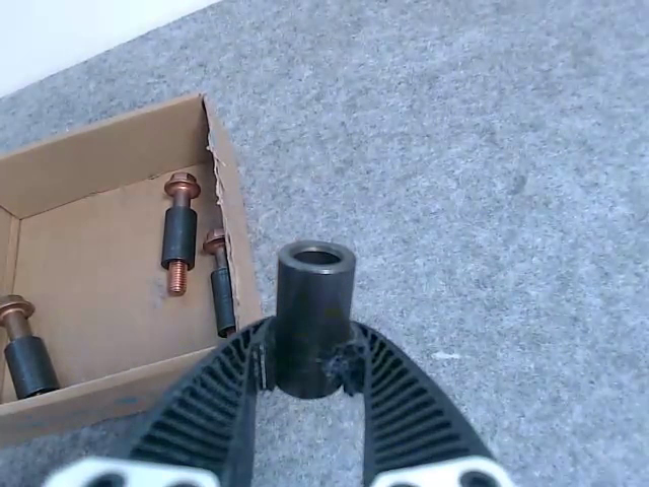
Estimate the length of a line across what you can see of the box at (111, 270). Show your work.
Physical size ≈ 15.8 cm
Edges: (86, 128), (137, 411)
Size in the image = √((137 - 86)² + (411 - 128)²) = 288 px
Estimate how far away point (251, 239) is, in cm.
26.9
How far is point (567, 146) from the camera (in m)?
0.258
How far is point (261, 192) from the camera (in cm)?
28.3
